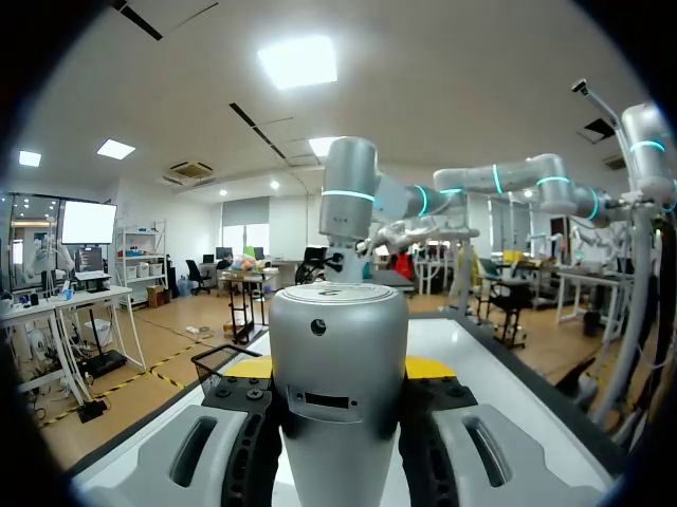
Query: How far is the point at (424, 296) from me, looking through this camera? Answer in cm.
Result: 428.9 centimetres
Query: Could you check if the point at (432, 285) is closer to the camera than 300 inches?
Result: yep
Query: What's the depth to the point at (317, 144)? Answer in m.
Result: 2.996 metres
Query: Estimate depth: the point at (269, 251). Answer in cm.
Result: 512.5 centimetres
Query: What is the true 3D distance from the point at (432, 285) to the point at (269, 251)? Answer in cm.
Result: 376.8 centimetres
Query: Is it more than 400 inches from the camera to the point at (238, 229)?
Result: nope
